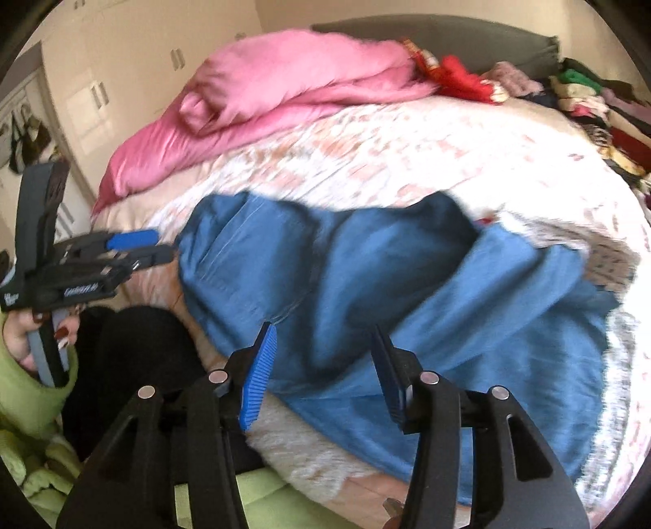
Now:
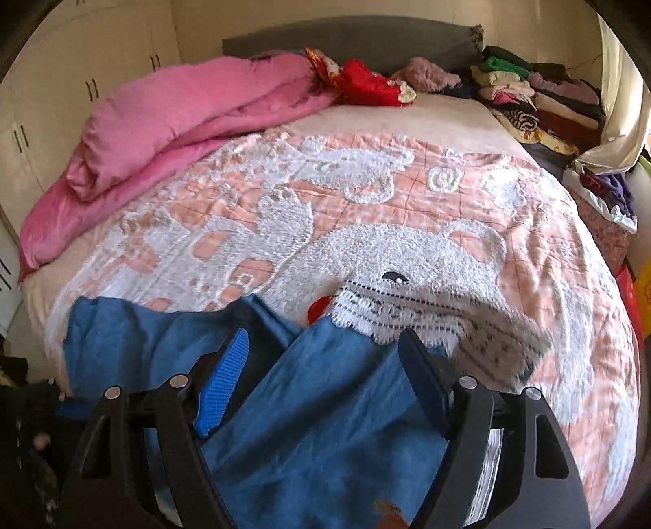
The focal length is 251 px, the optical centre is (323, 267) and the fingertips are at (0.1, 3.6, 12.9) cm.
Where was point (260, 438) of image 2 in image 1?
[481, 294]
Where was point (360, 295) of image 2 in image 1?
[515, 217]
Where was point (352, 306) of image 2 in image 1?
[513, 222]
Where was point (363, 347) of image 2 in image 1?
[530, 246]
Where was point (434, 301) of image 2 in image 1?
[566, 228]
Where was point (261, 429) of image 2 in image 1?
[480, 286]
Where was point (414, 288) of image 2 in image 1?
[551, 219]
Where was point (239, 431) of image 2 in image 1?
[462, 286]
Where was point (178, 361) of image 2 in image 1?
[368, 242]
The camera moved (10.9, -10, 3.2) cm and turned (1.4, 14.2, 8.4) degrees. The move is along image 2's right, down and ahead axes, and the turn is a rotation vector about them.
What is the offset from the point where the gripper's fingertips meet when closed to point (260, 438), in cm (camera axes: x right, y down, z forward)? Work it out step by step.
Match in image 1: (481, 294)
Lens distortion: too large to triangulate
Estimated depth ≈ 13.8 cm
Right of the camera ≈ -4.3 cm
Down from the camera ≈ 11.7 cm
Offset = (right, down, depth) − fingertips = (-4.3, 11.7, 13.8) − (0.1, 3.6, 12.9) = (-4.4, 8.1, 0.9) cm
Between the fingers? no
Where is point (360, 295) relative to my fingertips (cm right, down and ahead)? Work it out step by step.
Match in image 1: (515, 217)
Lens distortion: too large to triangulate
Estimated depth ≈ 22.6 cm
Right of the camera = (x − centre x) × depth ÷ focal length = (360 − 323) × 22.6 ÷ 251 = 3.3 cm
Down from the camera = (y − centre y) × depth ÷ focal length = (295 − 267) × 22.6 ÷ 251 = 2.5 cm
Offset = (right, down, depth) − fingertips = (3.3, 2.5, 22.6) − (0.1, 3.6, 12.9) = (3.2, -1.1, 9.7) cm
Between the fingers? no
